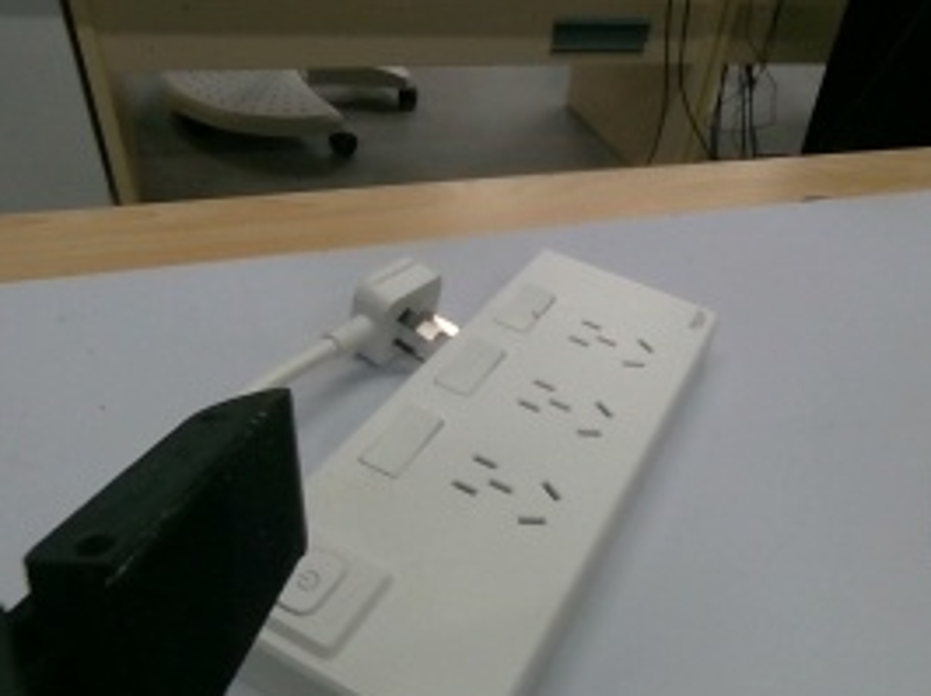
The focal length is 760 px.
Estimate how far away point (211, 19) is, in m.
1.26
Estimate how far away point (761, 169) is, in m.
0.56
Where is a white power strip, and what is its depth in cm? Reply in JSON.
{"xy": [463, 494], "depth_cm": 23.0}
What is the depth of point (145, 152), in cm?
171.8
